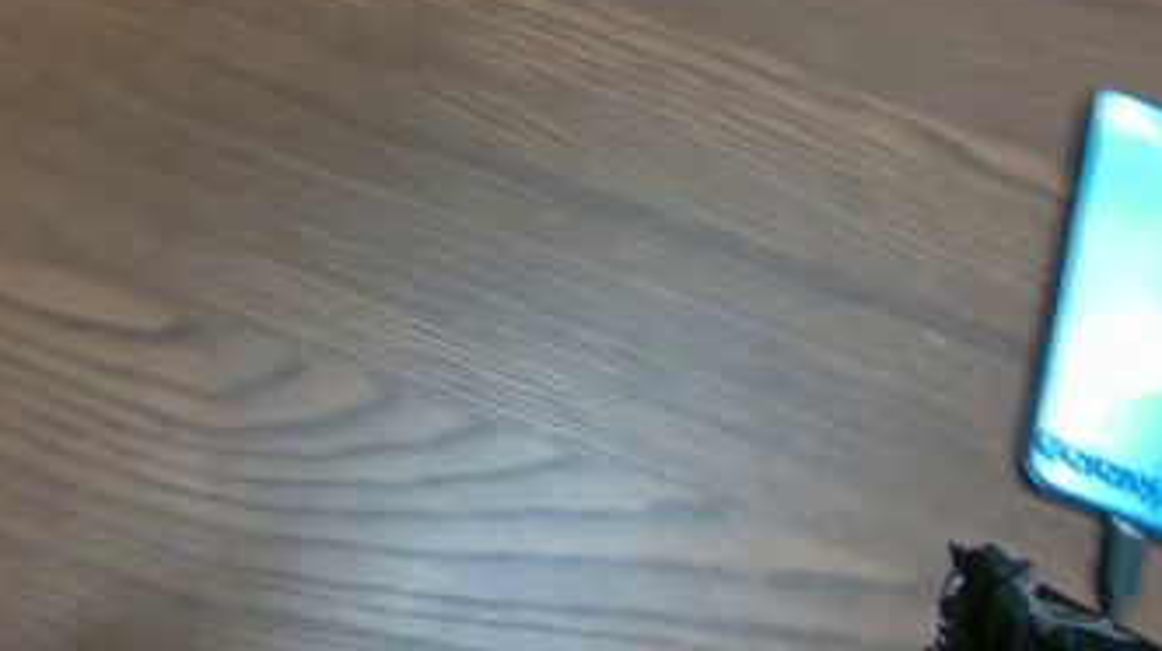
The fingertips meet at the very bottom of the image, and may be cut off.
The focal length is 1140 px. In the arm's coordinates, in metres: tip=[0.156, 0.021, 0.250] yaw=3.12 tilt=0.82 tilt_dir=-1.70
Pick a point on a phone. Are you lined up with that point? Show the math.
Phone: pixel (1149, 428)
Spot straight below the gripper: (307, 635)
Gap right in the image ≈ 0.279 m
Gap up in the image ≈ 0.068 m
Image right, in the arm's axes = (cos(yaw), sin(yaw)) = (cos(3.12), sin(3.12)) = (-1.000, 0.022)
Image up, in the arm's axes = (-sin(yaw), cos(yaw)) = (-0.022, -1.000)
Move = gap right * image right + gap up * image up = 0.279 * (-1.000, 0.022) + 0.068 * (-0.022, -1.000) = (-0.280, -0.062) m
Goal = tip + move = (0.156, 0.021) + (-0.280, -0.062) = (-0.124, -0.041) m
Distance to move = sqrt((-0.280)^2 + (-0.062)^2) = 0.287 m
Lined up (within 0.02 m)? 0.287 >= 0.02, so no
